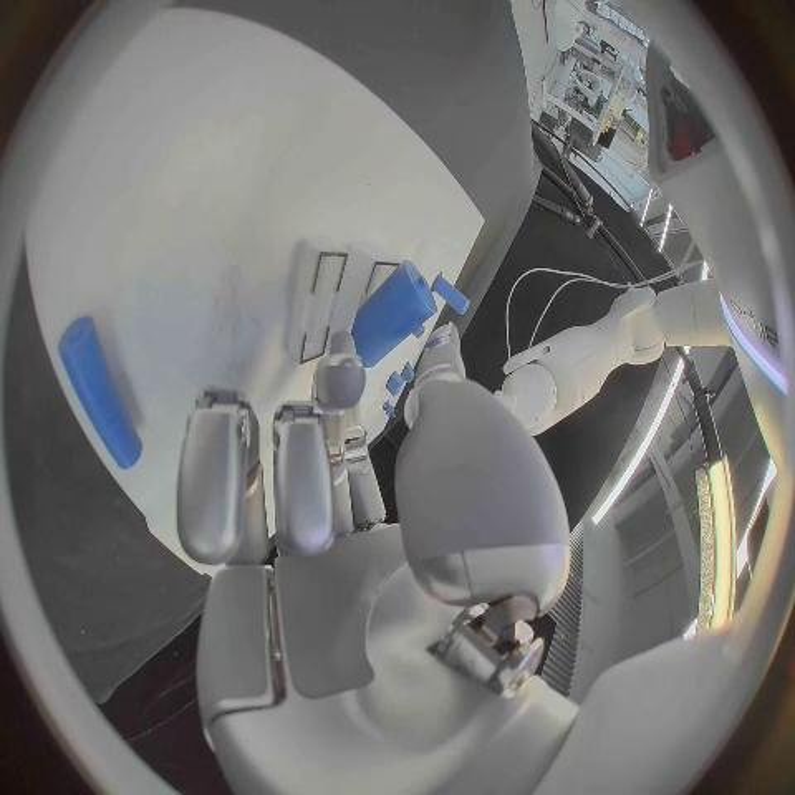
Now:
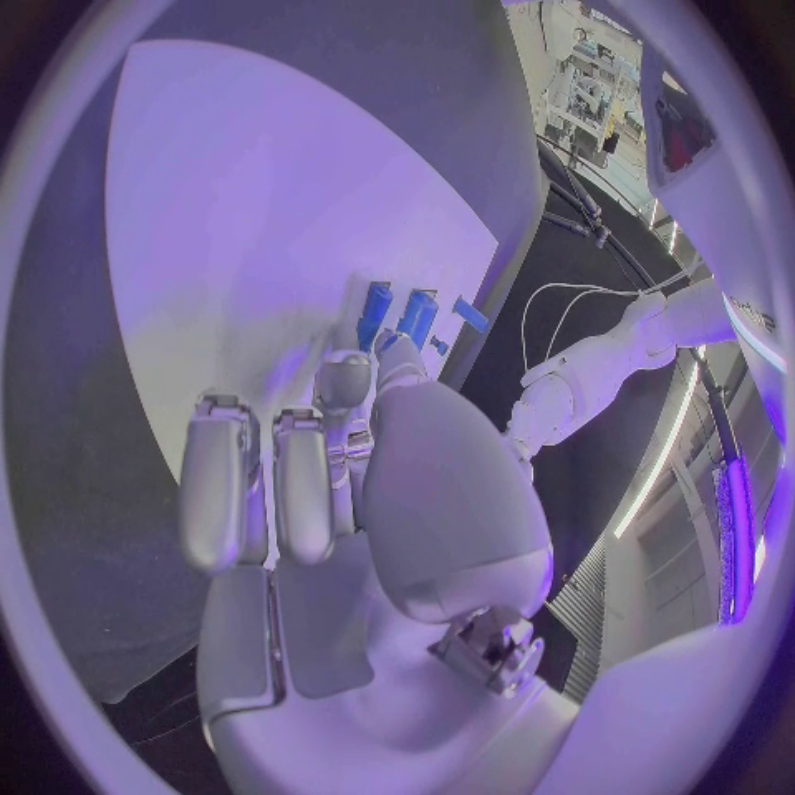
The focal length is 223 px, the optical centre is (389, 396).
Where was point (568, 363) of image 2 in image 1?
[553, 352]
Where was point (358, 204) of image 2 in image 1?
[316, 165]
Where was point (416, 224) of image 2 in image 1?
[390, 192]
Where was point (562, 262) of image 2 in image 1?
[550, 249]
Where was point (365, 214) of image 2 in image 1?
[325, 177]
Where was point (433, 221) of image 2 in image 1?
[411, 190]
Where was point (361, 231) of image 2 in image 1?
[321, 197]
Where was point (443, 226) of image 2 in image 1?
[422, 197]
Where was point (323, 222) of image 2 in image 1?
[272, 187]
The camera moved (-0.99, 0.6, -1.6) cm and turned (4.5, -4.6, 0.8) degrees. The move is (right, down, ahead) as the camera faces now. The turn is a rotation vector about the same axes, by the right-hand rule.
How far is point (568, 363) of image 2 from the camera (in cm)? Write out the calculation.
Same point in image 1: (553, 352)
Lens distortion: too large to triangulate
Estimated depth ~ 30.6 cm
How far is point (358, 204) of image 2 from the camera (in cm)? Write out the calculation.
Same point in image 1: (316, 165)
Lens distortion: too large to triangulate
Estimated depth ~ 9.5 cm
